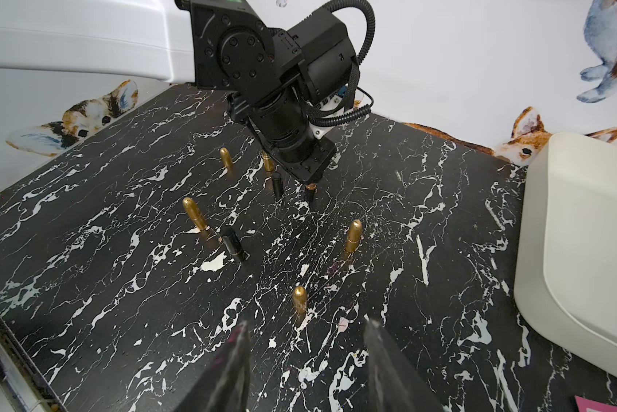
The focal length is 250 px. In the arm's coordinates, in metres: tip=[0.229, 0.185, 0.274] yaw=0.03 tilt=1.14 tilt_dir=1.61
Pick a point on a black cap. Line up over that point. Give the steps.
Black cap: at (277, 186)
Going straight down, the gripper lands at: (315, 384)
Error right in the image ≈ -0.069 m
Error up in the image ≈ 0.278 m
Image right, in the arm's axes = (cos(yaw), sin(yaw)) = (cos(0.03), sin(0.03)) = (1.000, 0.030)
Image up, in the arm's axes = (-sin(yaw), cos(yaw)) = (-0.030, 1.000)
Move = error right * image right + error up * image up = -0.069 * (1.000, 0.030) + 0.278 * (-0.030, 1.000) = (-0.077, 0.276) m
Goal = tip + move = (0.229, 0.185) + (-0.077, 0.276) = (0.152, 0.461) m
Length of the move = sqrt((-0.077)^2 + 0.276^2) = 0.287 m
Lined up already (within 0.02 m)? 0.287 >= 0.02, so no
